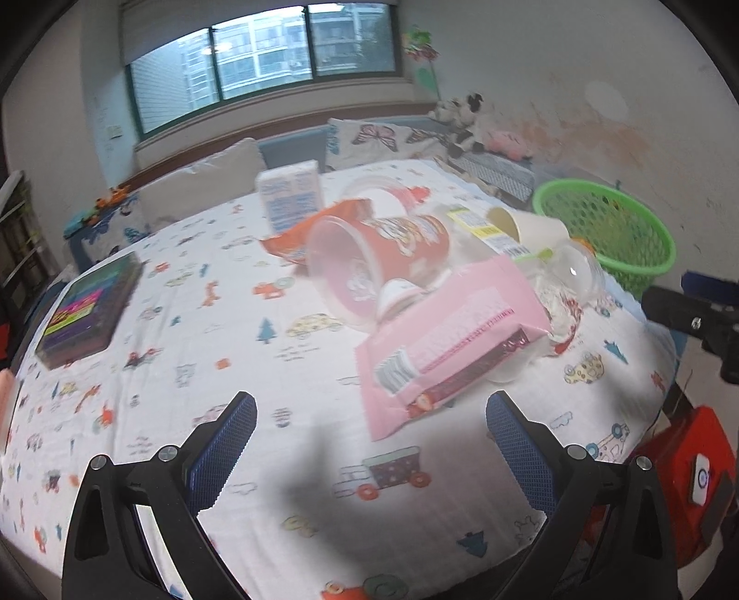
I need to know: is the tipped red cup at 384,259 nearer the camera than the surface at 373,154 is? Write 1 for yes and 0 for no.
1
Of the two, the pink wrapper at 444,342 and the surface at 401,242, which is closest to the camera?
the pink wrapper at 444,342
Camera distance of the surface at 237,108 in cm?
roughly 135.6 centimetres
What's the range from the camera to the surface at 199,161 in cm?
roughly 95.2 centimetres
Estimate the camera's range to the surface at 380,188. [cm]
roughly 31.0 centimetres
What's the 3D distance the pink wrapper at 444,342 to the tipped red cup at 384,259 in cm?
roughly 8.0 centimetres
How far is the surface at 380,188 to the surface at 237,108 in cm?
roughly 182.3 centimetres
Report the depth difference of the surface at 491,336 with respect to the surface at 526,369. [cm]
roughly -6.2 centimetres
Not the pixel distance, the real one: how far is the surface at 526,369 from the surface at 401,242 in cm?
roughly 13.6 centimetres
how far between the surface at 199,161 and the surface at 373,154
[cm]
roughly 77.9 centimetres
